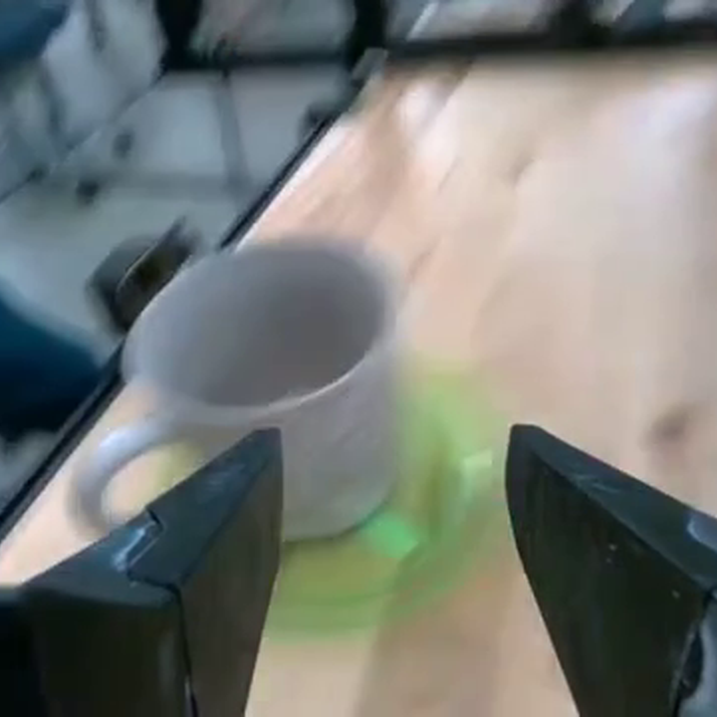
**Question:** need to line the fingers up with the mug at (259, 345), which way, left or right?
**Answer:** Left

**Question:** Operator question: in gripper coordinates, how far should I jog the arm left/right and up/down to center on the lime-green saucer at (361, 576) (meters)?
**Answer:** Right: 0.003 meters / down: 0.121 meters

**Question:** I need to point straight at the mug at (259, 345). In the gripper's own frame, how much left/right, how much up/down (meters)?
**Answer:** Left: 0.042 meters / down: 0.044 meters

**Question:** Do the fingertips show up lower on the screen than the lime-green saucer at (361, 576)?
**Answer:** No

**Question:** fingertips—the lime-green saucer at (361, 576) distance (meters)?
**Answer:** 0.171 meters

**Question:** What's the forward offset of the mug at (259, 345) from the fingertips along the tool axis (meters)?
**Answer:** 0.184 meters

